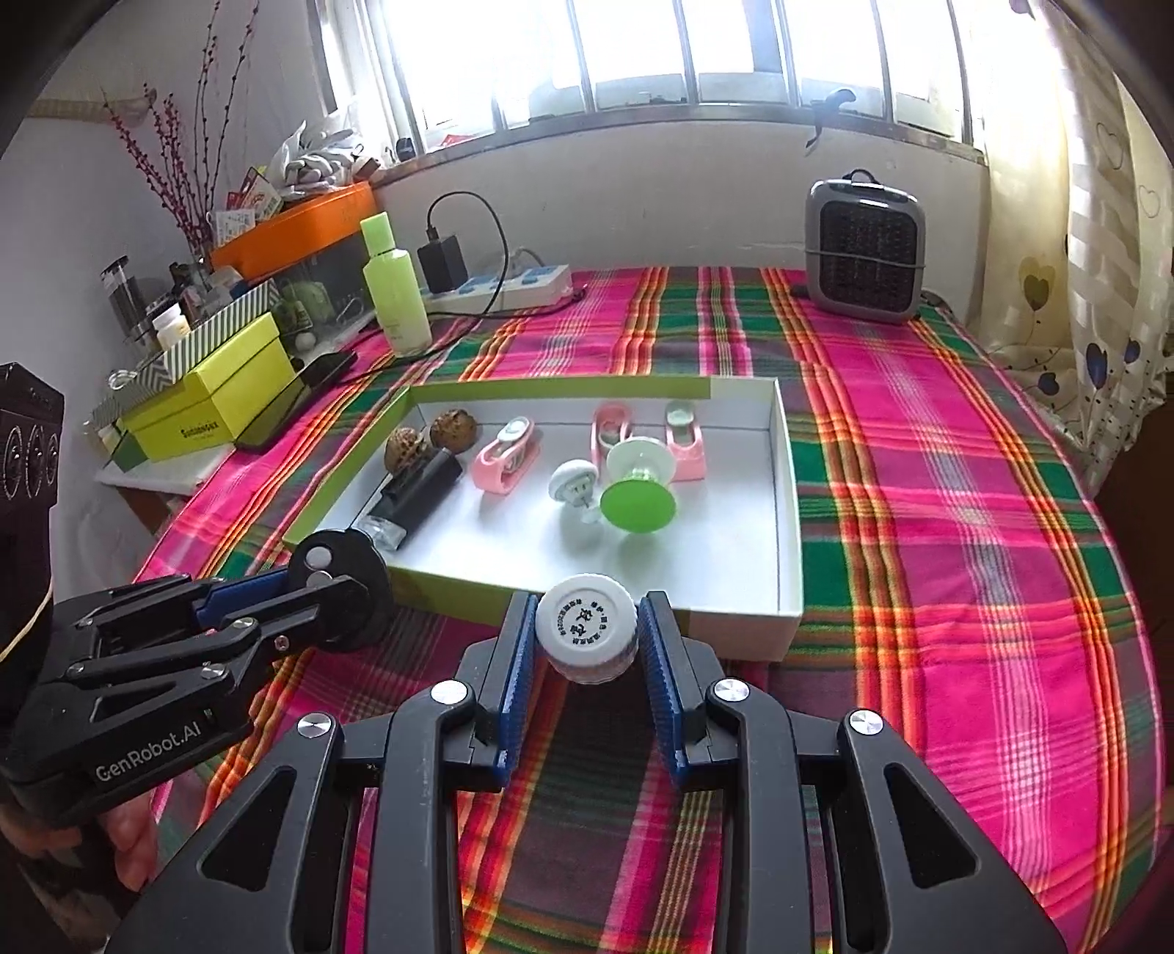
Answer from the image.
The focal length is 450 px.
<question>camera to the round white cap at (585, 621) distance pls
Measure in millimetres.</question>
<answer>The camera is 112 mm from the round white cap at (585, 621).</answer>
<question>What's the green disc's width? Measure in millimetres.</question>
<answer>About 34 mm.</answer>
<question>How far from the camera would you say the power strip is? Measure in millimetres.</question>
<answer>It's 450 mm away.</answer>
